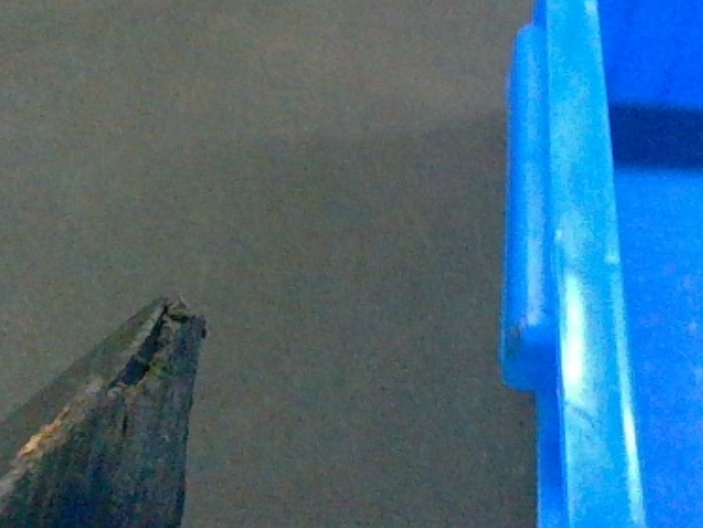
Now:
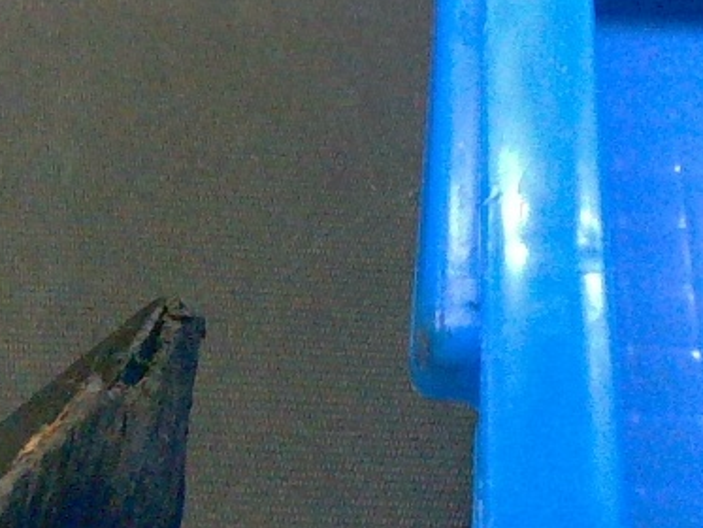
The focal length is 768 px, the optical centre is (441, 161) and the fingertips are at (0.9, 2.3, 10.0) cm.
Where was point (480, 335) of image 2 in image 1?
[552, 328]
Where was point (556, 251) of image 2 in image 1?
[595, 267]
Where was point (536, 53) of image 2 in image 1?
[585, 164]
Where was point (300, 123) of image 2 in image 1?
[385, 243]
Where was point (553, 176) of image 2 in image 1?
[596, 229]
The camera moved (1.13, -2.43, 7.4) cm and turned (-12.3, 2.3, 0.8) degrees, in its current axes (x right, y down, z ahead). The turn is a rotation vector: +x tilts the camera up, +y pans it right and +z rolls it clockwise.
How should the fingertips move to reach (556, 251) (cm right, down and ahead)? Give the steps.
Match in image 1: (595, 267)
Lens distortion: small
Corrected for the turn = (595, 267) rotated by (12.3, -2.3, -0.8) degrees = (563, 99)
Parallax in y = 99 - 251 = -152 px
Pixels from centre = 99 - 161 = -62 px
Depth = (focal length * move down - pixels from centre * move ahead) / parallax = (768 * (-2.43) - (-62) * 7.4) / (-152) = (-1866.24 - (-458.8)) / (-152) = -1407.44 / (-152) = 9.3 cm
Right of the camera = (x - centre x) * depth / focal length = (556 - 441) * 9.3 / 768 = 1.4 cm
Down from the camera = (y - centre y) * depth / focal length = (251 - 161) * 9.3 / 768 = 1.1 cm
From the fingertips = (right, down, depth) - fingertips = (1.4, 1.1, 9.3) - (0.9, 2.3, 10.0) = (0.5, -1.2, -0.7) cm
Is that point where the fingertips would close? maybe
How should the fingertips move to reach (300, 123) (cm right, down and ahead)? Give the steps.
Match in image 1: (385, 243)
Lens distortion: small
Corrected for the turn = (385, 243) rotated by (12.3, -2.3, -0.8) degrees = (354, 78)
Parallax in x = 354 - 300 = 54 px
Pixels from centre = 354 - 441 = -87 px
Depth = (focal length * move right - pixels from centre * move ahead) / parallax = (768 * 1.13 - (-87) * 7.4) / 54 = (867.84 - (-643.8)) / 54 = 1511.64 / 54 = 28.0 cm
Right of the camera = (x - centre x) * depth / focal length = (300 - 441) * 28.0 / 768 = -5.1 cm
Down from the camera = (y - centre y) * depth / focal length = (123 - 161) * 28.0 / 768 = -1.4 cm
From the fingertips = (right, down, depth) - fingertips = (-5.1, -1.4, 28.0) - (0.9, 2.3, 10.0) = (-6.0, -3.7, 18.0) cm
Is that point where the fingertips would close? no
